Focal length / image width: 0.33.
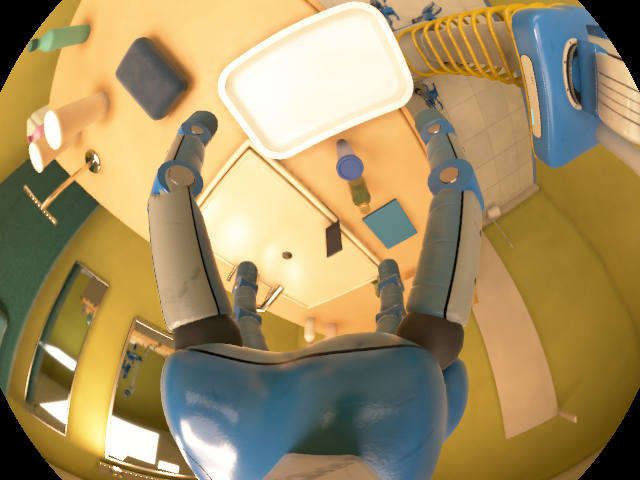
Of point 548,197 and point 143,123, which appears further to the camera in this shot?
point 548,197

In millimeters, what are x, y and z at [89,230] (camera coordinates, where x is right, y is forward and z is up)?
(-2126, 1121, 88)

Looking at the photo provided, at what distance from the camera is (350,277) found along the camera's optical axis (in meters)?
0.80

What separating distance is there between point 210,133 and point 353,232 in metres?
0.61

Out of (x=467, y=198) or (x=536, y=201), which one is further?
(x=536, y=201)

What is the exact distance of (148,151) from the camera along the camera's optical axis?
0.43m

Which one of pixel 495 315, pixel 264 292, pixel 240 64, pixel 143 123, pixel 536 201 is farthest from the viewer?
pixel 536 201

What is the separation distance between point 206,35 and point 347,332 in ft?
4.94

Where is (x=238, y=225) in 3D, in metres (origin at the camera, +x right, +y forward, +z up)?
(-0.248, 0.614, 0.044)

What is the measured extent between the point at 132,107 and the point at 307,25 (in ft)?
1.61

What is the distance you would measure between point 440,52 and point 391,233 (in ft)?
2.81

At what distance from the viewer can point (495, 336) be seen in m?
1.14

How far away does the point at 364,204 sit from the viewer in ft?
1.44

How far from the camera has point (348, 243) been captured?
0.68m

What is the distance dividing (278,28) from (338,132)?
0.27 m

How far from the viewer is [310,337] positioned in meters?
1.00

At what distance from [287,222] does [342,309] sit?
61.8cm

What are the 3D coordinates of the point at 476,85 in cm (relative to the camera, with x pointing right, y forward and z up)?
(110.3, 92.0, 108.9)

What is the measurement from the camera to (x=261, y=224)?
0.61 m

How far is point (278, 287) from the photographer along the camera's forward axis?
0.61 meters

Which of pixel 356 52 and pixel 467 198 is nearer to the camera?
pixel 467 198

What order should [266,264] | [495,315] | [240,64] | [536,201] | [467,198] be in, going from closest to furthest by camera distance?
1. [467,198]
2. [240,64]
3. [266,264]
4. [495,315]
5. [536,201]

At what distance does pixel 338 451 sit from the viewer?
1.9cm
